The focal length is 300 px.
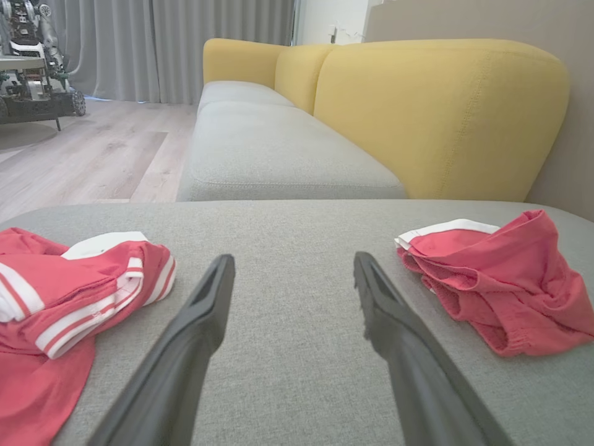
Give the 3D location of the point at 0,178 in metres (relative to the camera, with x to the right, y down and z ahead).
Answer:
(-1.349, -0.201, 1.285)

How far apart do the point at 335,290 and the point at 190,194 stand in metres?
0.471

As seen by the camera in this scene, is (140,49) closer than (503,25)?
No

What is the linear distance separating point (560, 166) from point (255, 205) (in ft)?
2.504

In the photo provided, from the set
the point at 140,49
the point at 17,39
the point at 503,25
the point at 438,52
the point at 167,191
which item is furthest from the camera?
the point at 140,49

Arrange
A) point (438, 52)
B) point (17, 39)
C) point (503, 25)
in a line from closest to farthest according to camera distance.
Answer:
point (438, 52) < point (503, 25) < point (17, 39)

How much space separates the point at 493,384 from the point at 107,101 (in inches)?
149.13

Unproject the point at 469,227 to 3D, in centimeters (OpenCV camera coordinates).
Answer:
(18.6, 0.5, 33.0)

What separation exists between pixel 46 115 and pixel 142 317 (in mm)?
2584

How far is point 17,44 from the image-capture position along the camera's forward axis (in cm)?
196.4

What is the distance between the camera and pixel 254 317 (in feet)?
0.877

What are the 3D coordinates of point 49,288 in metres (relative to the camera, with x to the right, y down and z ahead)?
(-0.178, 0.048, 0.209)

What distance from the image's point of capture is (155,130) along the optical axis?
7.363ft

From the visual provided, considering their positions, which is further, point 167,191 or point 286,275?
point 167,191

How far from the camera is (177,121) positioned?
256.8 cm

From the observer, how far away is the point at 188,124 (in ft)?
8.285

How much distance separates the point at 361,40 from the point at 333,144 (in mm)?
1181

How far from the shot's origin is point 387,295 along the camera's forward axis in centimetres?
8.4

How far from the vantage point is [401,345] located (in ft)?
0.237

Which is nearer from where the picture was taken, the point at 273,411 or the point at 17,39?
the point at 273,411

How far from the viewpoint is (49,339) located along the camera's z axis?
19.2 centimetres

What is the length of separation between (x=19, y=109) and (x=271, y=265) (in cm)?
277.1

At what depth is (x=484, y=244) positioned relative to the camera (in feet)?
0.916
